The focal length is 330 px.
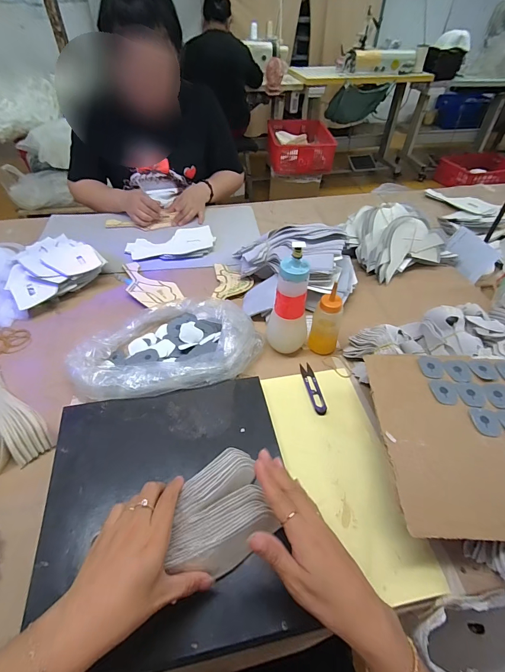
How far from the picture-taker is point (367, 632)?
11.02 inches

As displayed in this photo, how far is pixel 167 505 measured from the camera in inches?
13.12

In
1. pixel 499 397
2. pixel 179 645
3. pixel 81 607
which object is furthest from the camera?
pixel 499 397

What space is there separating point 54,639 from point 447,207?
52.41 inches

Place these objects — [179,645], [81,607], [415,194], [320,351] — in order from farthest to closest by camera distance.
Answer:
[415,194]
[320,351]
[179,645]
[81,607]

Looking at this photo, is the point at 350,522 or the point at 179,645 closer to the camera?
the point at 179,645

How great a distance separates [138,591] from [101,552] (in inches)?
1.92

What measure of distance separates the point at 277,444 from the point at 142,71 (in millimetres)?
910

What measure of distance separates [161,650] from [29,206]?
2.514m

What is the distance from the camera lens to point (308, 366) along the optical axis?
1.918 feet

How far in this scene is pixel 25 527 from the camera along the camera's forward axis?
0.397m

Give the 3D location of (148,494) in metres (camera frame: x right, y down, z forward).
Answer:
(-0.105, 0.161, 0.340)

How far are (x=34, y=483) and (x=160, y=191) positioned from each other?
0.814 meters

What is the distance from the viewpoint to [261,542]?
0.301 metres

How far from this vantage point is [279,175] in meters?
2.319

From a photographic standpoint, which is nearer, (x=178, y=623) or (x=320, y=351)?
(x=178, y=623)

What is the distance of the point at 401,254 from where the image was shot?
0.741 metres

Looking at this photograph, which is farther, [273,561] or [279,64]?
[279,64]

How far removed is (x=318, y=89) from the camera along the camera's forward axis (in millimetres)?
2217

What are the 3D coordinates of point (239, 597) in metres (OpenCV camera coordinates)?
(-0.014, 0.274, 0.355)

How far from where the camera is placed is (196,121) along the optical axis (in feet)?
2.941

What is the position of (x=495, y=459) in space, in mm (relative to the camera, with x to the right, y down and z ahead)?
(292, 149, 408)

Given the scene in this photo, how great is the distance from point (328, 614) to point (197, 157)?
1.029 m
